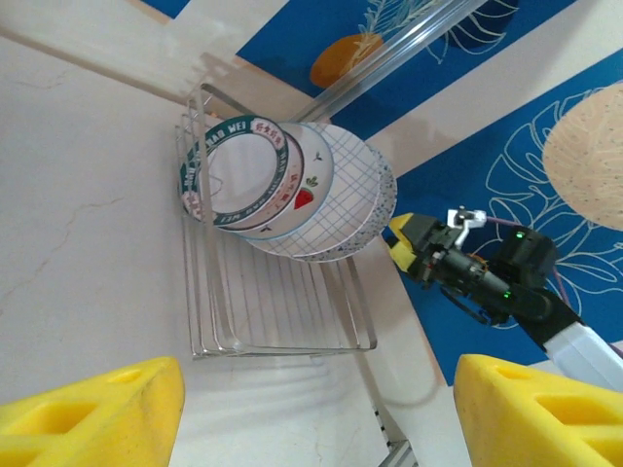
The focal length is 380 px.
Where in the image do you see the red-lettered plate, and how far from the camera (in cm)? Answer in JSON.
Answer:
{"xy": [235, 161], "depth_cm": 56.7}

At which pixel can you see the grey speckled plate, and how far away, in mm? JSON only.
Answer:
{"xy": [386, 195], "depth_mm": 611}

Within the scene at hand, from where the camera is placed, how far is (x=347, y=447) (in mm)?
621

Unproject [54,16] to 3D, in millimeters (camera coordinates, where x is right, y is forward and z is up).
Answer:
(-329, 485, 277)

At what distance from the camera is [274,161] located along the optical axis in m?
0.534

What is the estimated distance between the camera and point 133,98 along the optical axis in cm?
59.8

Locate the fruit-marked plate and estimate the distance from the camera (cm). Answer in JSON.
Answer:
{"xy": [310, 190], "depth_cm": 56.4}

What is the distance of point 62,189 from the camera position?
0.441 metres

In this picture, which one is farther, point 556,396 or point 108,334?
point 108,334

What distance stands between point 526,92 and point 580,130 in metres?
0.112

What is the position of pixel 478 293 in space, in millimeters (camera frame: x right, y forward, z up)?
(224, 514, -81)

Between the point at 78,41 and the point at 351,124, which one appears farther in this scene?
the point at 351,124

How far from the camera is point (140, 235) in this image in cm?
49.6

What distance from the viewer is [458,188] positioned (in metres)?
0.732

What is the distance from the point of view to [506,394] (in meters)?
0.070

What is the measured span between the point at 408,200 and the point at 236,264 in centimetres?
38.1

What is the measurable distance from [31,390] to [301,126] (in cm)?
46.7

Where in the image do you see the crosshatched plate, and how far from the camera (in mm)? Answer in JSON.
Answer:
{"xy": [341, 208], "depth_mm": 598}

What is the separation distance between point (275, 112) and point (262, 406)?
0.607m

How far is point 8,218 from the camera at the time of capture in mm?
382

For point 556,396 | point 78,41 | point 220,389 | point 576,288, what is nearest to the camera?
point 556,396
